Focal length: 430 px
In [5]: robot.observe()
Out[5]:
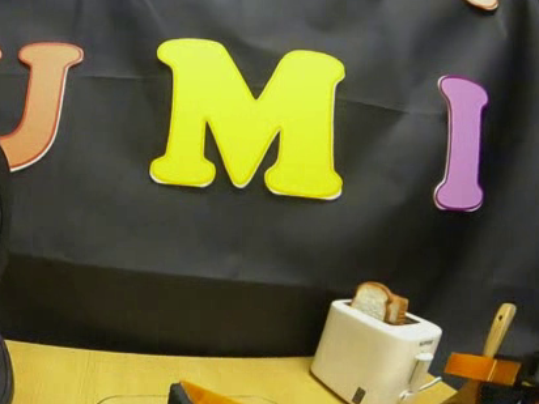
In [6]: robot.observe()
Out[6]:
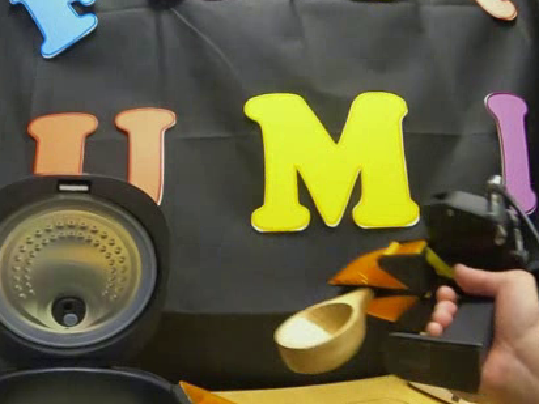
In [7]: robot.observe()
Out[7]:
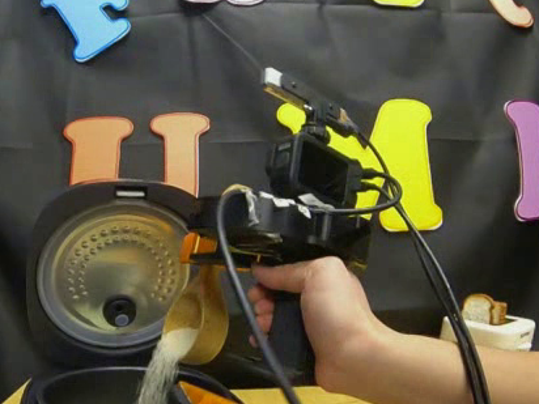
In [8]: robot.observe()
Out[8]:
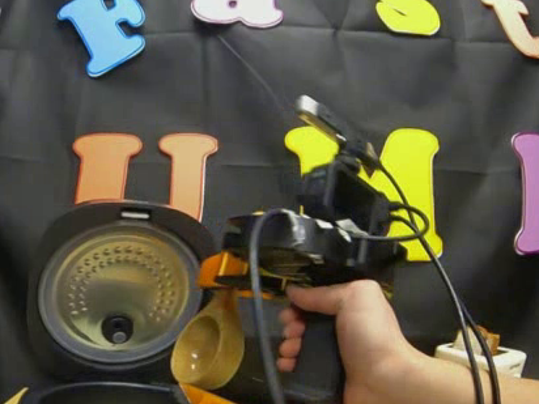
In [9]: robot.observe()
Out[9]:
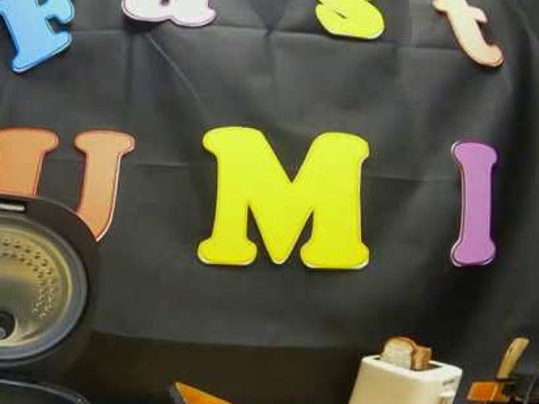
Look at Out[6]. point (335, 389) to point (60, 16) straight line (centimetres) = 112.0
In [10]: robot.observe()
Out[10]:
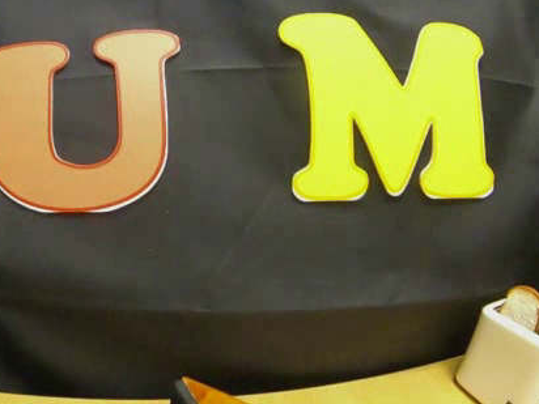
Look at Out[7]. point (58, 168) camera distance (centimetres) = 79.0
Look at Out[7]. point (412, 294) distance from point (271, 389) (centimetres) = 34.5
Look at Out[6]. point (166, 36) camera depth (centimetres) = 84.4
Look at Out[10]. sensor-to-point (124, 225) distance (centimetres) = 53.9
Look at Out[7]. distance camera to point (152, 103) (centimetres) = 85.2
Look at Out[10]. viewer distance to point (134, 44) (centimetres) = 53.8
